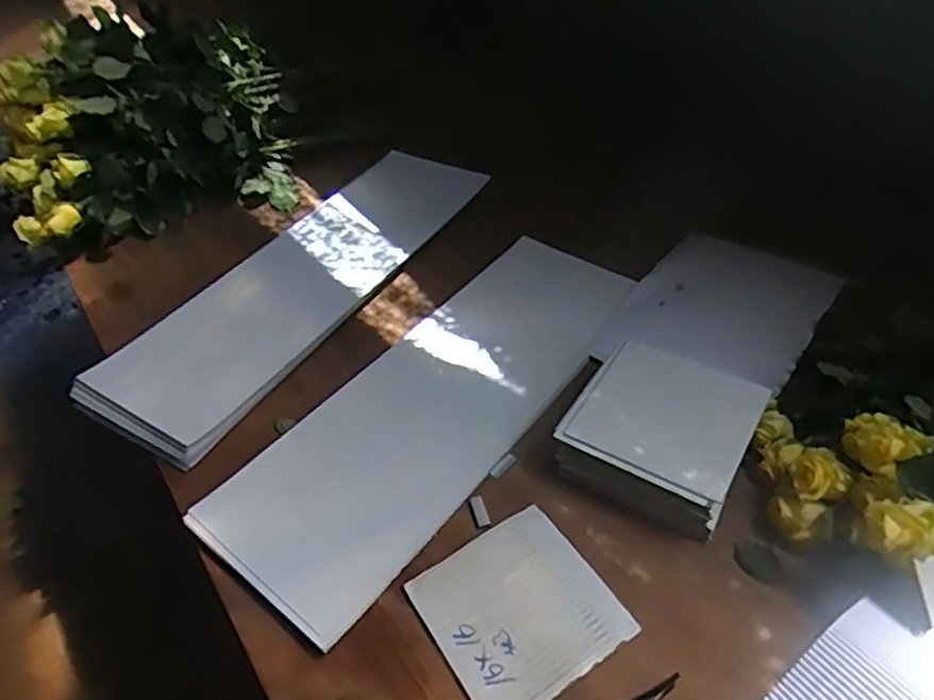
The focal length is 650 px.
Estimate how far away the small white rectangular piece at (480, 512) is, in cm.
66.3
